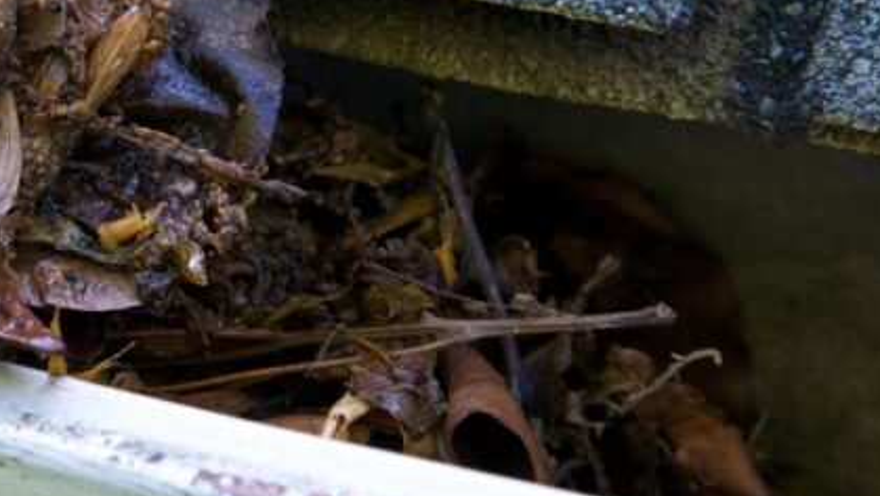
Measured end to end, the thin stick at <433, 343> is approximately 0.094 m.
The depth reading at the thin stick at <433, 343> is 0.516 m.
